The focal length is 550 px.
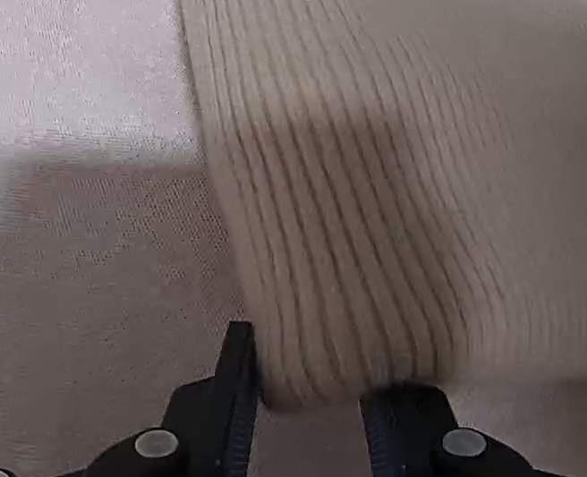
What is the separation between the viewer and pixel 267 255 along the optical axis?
0.120 metres

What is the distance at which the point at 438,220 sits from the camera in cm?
12.8

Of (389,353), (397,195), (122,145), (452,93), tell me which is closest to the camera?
(389,353)

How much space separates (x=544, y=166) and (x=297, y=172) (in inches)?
2.95

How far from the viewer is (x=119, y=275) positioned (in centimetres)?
15.6

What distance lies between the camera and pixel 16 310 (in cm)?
14.1

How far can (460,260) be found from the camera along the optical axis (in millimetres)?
124

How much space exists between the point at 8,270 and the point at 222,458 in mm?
102

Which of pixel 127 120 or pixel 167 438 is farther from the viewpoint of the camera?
pixel 127 120

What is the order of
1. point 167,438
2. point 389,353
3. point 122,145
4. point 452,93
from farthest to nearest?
point 122,145 > point 452,93 > point 389,353 > point 167,438

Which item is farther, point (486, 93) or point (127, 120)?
point (127, 120)

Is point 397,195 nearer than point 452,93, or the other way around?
point 397,195

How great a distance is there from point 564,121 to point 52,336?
0.169 metres

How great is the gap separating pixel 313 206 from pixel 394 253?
21 millimetres

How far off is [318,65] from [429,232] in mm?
59

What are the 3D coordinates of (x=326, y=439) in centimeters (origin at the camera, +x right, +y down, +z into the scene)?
(0.9, 5.7, 14.8)

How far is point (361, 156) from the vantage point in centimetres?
13.5

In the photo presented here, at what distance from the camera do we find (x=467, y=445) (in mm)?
79

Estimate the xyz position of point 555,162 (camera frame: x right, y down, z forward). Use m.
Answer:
(0.078, -0.022, 0.151)

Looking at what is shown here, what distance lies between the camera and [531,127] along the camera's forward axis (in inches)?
6.13

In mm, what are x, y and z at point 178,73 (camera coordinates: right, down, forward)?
(-43, -61, 197)

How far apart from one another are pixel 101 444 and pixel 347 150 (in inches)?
3.90

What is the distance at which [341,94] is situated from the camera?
14.5 cm
